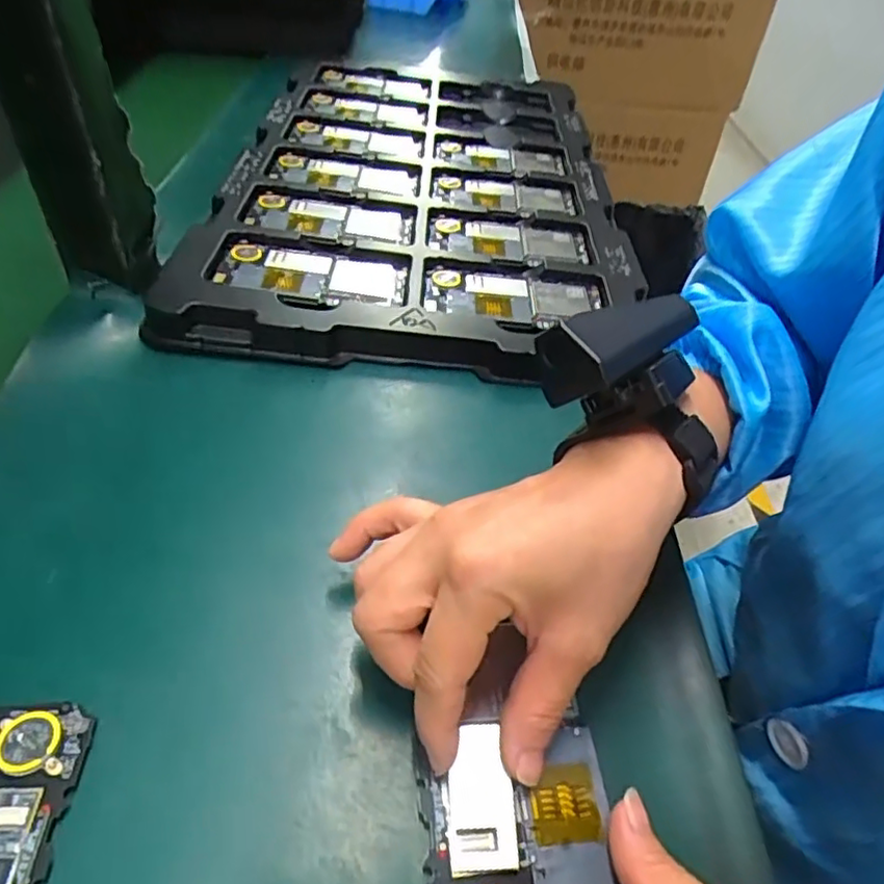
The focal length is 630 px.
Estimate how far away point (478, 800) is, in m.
0.219
